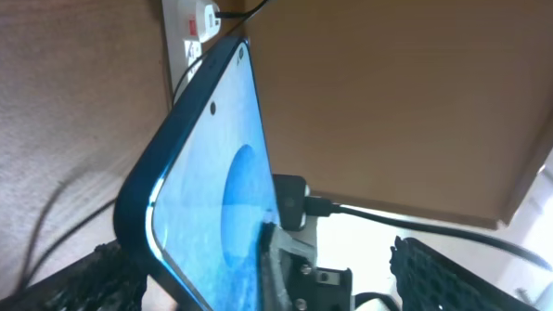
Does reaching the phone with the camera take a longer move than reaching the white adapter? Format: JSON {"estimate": "no"}
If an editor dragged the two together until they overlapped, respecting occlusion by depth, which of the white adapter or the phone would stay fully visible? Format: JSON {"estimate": "the phone"}
